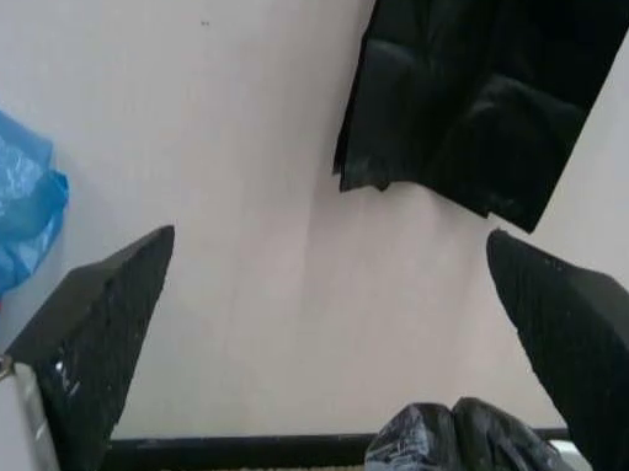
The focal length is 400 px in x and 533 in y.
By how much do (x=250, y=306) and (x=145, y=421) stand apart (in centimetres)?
20.4

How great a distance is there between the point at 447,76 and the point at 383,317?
27.4cm

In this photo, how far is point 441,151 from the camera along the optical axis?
507 mm

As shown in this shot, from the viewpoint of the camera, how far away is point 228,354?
1.816 ft

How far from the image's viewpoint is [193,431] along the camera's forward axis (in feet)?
1.93

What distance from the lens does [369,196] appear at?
20.38 inches

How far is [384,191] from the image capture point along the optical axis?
52.2cm

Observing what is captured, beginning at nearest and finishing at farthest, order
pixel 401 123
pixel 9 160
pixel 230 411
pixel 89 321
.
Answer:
1. pixel 89 321
2. pixel 9 160
3. pixel 401 123
4. pixel 230 411

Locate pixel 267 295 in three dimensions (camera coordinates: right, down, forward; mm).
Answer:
(-63, 61, 534)

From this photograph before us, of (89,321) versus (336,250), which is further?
(336,250)

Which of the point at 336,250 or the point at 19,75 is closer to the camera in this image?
the point at 19,75

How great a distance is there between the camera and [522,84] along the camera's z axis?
0.46 m

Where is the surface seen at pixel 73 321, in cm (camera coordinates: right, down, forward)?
(-4.9, 1.3, 7.8)

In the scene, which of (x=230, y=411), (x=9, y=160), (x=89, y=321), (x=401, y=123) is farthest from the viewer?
(x=230, y=411)

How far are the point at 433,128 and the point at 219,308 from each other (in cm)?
31.9

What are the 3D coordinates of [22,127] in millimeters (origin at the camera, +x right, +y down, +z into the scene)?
(-292, -81, 383)

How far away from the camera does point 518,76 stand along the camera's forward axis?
459 mm

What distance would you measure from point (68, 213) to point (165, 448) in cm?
30.3

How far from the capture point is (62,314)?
8.0 cm

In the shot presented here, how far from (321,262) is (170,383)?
24.8cm

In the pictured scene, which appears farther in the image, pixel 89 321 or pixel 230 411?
pixel 230 411

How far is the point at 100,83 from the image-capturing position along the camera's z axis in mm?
390

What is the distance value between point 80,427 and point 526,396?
33.15 inches
